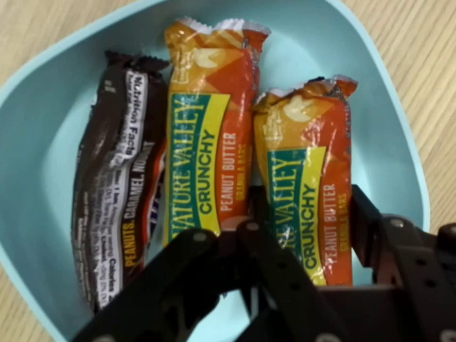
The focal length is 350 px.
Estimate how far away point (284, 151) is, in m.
0.144
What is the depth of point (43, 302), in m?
0.159
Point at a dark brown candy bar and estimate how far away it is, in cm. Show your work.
Position in the image: (113, 178)
Edges: (74, 177), (156, 189)
Span in the image = sqrt((156 - 74)^2 + (189 - 177)^2) = 83 px
Actual span: about 3.3 cm
Distance from the camera = focal length * actual span / span in the image = 350 * 3.3 / 83 = 13.9 cm
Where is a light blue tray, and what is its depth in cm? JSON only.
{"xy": [6, 98], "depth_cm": 13.7}
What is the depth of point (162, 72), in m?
0.154
